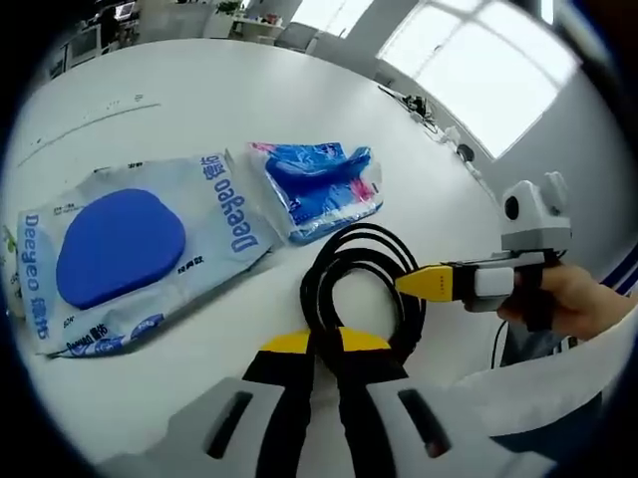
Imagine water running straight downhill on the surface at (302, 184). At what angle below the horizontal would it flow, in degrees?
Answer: 76°.
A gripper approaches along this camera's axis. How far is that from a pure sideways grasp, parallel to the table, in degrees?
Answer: 49°.
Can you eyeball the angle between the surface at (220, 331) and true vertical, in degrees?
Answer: 90°.
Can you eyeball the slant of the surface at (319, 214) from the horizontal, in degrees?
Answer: 2°.
